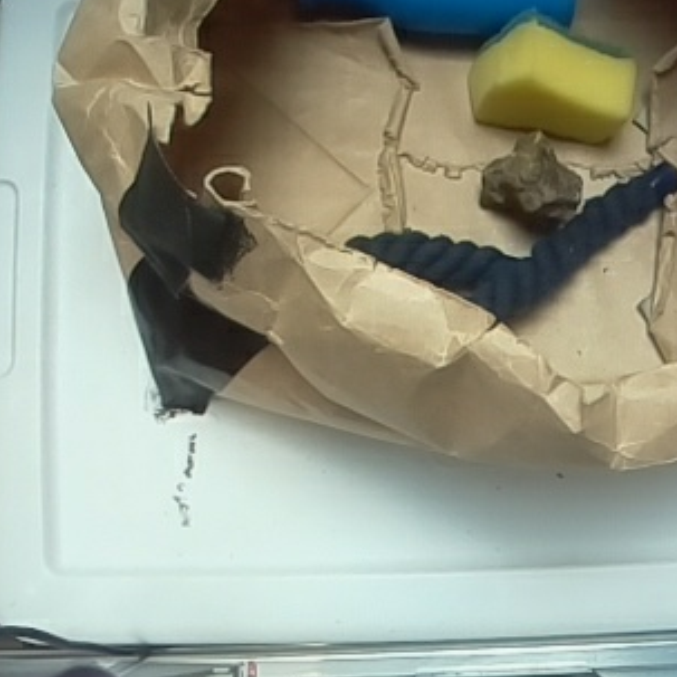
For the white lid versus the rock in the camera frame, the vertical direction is down.
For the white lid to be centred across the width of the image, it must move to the left.
